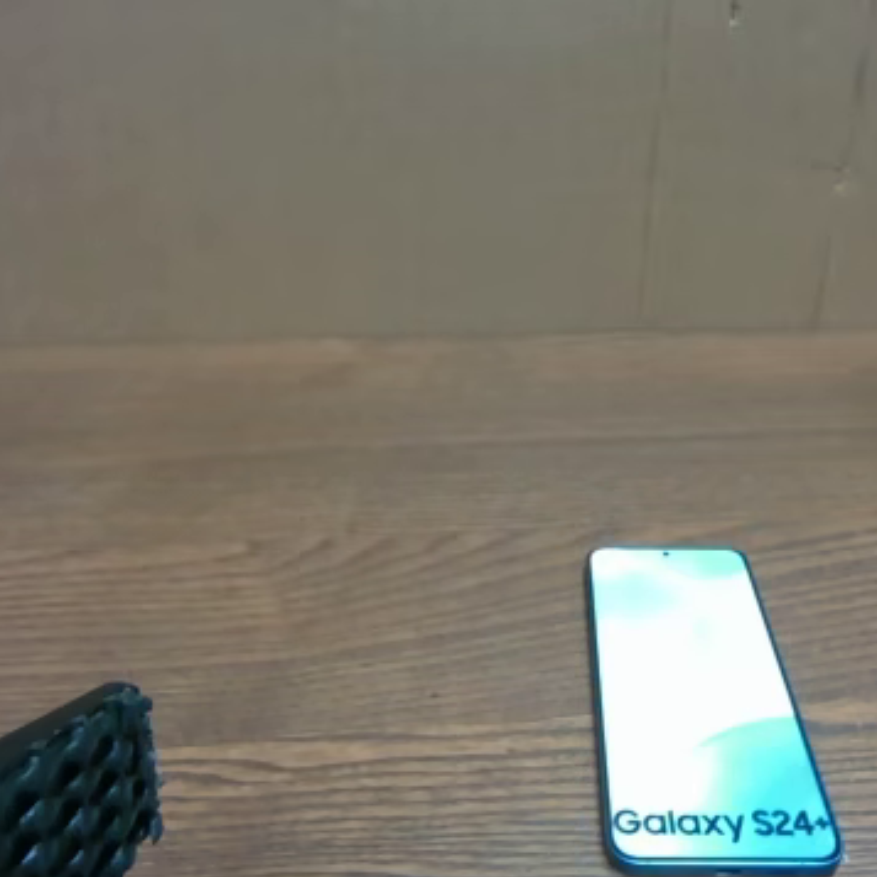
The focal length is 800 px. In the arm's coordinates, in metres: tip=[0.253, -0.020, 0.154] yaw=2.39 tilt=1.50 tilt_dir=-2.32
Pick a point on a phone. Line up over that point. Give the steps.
Phone: pixel (713, 789)
Going straight down, the gripper lands: below the image
Error right in the image ≈ 0.065 m
Error up in the image ≈ 0.109 m
Image right, in the arm's axes = (cos(yaw), sin(yaw)) = (cos(2.39), sin(2.39)) = (-0.731, 0.683)
Image up, in the arm's axes = (-sin(yaw), cos(yaw)) = (-0.683, -0.731)
Move = error right × image right + error up × image up = 0.065 × (-0.731, 0.683) + 0.109 × (-0.683, -0.731) = (-0.122, -0.035) m
Goal = tip + move = (0.253, -0.020) + (-0.122, -0.035) = (0.131, -0.055) m
Length of the move = √((-0.122)² + (-0.035)²) = 0.127 m
Lined up before moving (within 0.02 m)? 0.127 ≥ 0.02, so no
